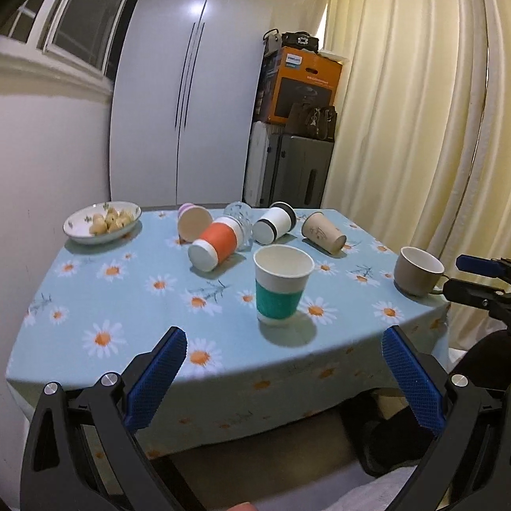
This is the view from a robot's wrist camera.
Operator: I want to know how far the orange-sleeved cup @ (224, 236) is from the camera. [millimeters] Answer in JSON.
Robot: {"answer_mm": 402}
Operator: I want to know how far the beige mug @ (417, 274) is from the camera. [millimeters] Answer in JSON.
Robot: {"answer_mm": 404}
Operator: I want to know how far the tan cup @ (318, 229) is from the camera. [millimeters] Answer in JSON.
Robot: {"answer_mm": 525}
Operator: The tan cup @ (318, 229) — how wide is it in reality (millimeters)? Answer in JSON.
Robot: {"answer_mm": 57}
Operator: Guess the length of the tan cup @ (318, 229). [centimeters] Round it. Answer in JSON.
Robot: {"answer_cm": 10}
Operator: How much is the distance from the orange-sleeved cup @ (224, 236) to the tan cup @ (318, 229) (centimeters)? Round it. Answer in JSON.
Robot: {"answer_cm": 22}
